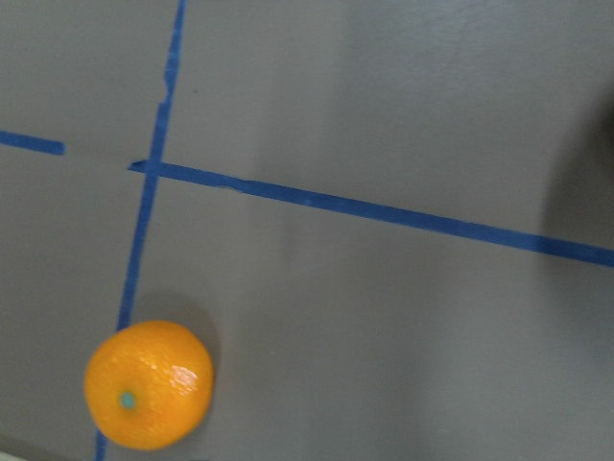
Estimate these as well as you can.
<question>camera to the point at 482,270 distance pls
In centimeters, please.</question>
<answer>27.2 cm</answer>
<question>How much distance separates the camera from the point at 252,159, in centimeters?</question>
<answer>29.8 cm</answer>
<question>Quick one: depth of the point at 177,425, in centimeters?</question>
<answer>26.1 cm</answer>
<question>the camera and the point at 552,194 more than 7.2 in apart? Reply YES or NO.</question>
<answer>YES</answer>
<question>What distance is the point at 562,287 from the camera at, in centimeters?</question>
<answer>26.4 cm</answer>
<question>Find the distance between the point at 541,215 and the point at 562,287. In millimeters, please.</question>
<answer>44 mm</answer>
